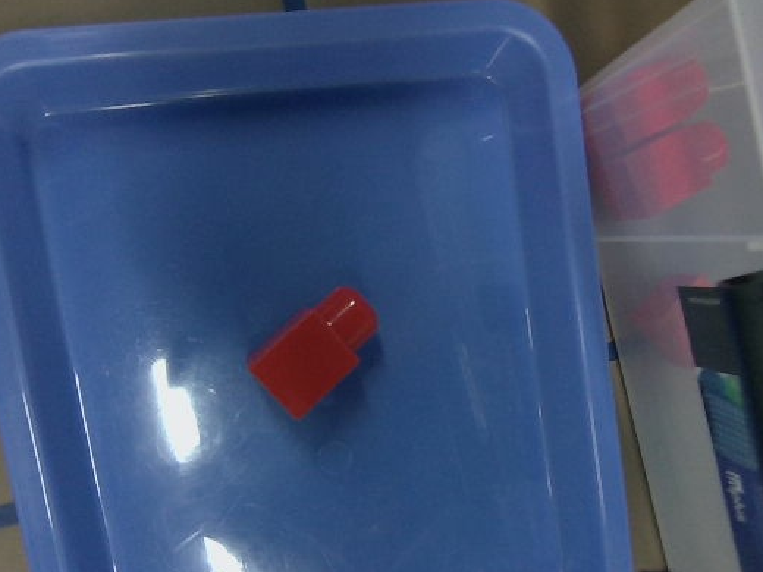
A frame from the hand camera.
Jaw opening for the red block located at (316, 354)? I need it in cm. 3.2 centimeters
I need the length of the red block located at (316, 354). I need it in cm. 5.8 centimeters
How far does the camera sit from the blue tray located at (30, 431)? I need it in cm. 25.6 centimeters
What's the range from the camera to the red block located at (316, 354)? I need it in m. 0.281 meters
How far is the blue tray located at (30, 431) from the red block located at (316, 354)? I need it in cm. 11.3 centimeters
